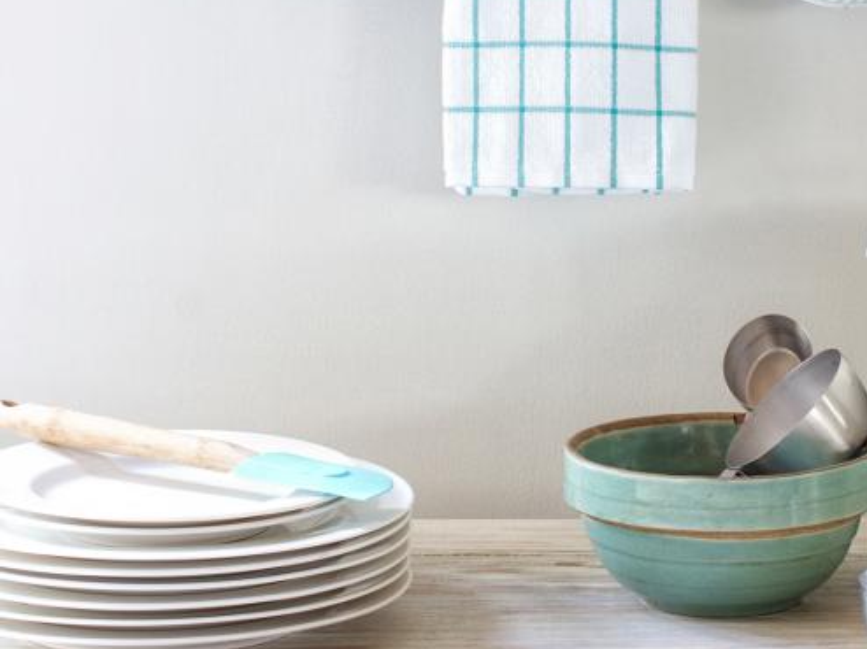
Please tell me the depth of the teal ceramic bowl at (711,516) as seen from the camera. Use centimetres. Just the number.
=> 130.4
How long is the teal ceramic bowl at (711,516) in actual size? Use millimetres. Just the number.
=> 163
